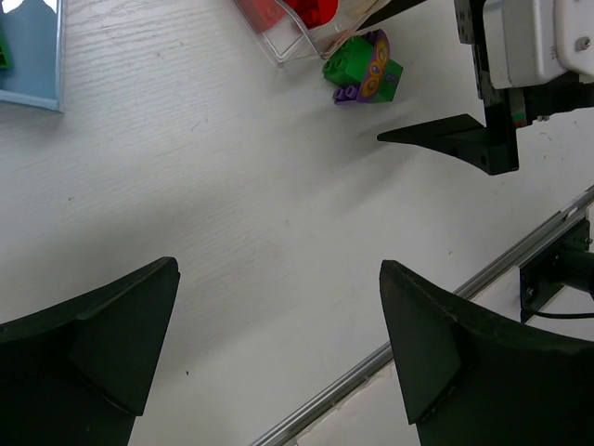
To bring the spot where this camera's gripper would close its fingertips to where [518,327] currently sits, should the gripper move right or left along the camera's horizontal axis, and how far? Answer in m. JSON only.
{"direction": "right", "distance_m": 0.056}

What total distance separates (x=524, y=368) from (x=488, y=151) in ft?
0.70

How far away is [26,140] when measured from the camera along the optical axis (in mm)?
228

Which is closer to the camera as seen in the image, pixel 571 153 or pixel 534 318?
pixel 571 153

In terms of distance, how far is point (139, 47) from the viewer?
24.7 cm

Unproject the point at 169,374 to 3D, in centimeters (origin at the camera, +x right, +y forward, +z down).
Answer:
(-10.4, 31.2, 12.8)

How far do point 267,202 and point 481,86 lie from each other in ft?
0.61

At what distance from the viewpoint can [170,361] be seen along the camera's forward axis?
310mm

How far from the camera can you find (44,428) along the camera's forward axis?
7.4cm

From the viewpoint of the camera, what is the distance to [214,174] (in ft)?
0.96

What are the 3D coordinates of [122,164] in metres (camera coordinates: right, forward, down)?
(-0.120, 0.258, -0.044)

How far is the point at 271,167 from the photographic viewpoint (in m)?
0.32

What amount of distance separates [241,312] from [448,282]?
0.953ft

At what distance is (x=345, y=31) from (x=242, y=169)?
13.5cm

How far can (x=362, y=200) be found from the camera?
373 mm

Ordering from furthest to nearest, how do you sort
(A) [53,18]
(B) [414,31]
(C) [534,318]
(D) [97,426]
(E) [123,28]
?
1. (C) [534,318]
2. (B) [414,31]
3. (E) [123,28]
4. (A) [53,18]
5. (D) [97,426]

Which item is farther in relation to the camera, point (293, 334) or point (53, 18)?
point (293, 334)

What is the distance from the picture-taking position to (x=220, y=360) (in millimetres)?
334

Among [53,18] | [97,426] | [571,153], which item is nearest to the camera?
[97,426]

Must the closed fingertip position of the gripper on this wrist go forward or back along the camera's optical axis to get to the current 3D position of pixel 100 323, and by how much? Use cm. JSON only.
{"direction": "back", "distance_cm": 5.7}

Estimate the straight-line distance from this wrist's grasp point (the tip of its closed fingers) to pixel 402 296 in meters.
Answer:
0.05

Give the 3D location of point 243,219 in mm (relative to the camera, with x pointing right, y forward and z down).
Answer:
(-40, 314, -6)

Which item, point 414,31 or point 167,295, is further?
point 414,31

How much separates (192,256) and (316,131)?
0.15 m

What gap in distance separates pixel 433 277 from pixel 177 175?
13.36 inches

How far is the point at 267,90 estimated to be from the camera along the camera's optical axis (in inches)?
11.75

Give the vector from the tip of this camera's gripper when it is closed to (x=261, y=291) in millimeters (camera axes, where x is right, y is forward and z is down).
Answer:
(-21, 189, 43)
